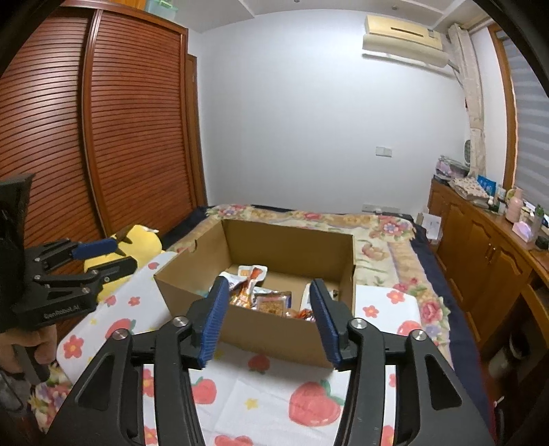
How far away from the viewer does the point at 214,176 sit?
2377 mm

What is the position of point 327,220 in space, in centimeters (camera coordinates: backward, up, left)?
(-134.4, 4.2, -38.5)

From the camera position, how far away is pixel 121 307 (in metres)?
0.372

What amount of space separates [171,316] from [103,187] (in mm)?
697

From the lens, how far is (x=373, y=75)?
1427 millimetres

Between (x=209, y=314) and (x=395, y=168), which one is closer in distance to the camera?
(x=209, y=314)

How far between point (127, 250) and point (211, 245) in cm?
49.6

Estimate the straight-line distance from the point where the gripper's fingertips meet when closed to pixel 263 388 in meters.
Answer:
0.233

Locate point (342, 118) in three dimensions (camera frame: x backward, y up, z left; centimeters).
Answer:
(-172.7, 103.0, -70.5)

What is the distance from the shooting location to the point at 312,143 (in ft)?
6.325

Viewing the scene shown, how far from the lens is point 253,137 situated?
2057mm

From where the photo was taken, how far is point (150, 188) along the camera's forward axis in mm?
974

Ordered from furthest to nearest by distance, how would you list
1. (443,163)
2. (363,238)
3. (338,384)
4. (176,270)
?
(443,163), (363,238), (176,270), (338,384)

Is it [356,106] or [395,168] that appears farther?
[395,168]

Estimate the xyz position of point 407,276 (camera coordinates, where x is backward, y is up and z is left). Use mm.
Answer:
(-801, -227, -636)

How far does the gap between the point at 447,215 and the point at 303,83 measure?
71.18 inches

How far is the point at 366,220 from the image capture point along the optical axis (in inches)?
50.42

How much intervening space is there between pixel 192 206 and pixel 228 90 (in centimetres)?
140.7

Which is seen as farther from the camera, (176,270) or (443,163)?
(443,163)

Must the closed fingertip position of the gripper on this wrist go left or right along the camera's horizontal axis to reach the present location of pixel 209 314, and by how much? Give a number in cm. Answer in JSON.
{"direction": "left", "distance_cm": 2.6}

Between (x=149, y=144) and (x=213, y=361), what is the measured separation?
1048mm

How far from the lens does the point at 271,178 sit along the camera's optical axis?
7.233ft

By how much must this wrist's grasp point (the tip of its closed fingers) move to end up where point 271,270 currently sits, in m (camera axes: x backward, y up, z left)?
(-0.374, -0.068, -0.006)

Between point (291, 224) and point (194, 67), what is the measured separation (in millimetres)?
2003

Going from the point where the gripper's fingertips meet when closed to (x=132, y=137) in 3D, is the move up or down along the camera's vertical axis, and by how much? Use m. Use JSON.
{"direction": "up", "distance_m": 0.469}

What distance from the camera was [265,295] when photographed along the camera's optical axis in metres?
0.352

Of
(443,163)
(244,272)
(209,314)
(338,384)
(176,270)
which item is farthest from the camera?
(443,163)
